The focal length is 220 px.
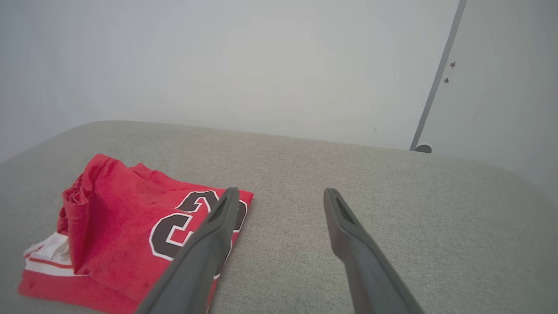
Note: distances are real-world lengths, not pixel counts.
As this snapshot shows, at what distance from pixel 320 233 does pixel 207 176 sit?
19.1 cm

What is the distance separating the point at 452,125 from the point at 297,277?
2.164ft

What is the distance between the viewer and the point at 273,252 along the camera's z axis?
0.23 metres

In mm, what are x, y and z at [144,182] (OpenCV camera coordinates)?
(-156, 32, 250)

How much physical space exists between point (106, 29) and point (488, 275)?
1015 millimetres

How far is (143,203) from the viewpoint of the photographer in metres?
0.22

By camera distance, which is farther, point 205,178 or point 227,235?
point 205,178

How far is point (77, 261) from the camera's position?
197 millimetres

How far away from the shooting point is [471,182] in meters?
0.31

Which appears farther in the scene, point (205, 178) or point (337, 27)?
point (337, 27)

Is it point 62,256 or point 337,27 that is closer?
point 62,256

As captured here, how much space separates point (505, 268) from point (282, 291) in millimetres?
224

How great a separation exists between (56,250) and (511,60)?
89.4cm

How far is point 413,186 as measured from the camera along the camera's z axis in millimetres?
305

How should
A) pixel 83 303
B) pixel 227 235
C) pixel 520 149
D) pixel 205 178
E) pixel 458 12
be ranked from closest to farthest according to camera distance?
1. pixel 227 235
2. pixel 83 303
3. pixel 205 178
4. pixel 458 12
5. pixel 520 149

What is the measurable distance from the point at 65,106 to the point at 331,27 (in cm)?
108.4

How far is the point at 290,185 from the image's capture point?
1.014 ft

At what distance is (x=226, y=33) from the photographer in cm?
56.6

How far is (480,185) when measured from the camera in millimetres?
304

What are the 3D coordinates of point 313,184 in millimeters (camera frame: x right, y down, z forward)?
(51, 41, 310)

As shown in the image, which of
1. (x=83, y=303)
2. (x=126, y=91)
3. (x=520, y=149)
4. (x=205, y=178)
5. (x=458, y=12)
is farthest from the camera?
(x=126, y=91)

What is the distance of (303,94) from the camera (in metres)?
0.59

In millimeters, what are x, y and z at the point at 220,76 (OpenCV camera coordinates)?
(-171, -237, 638)
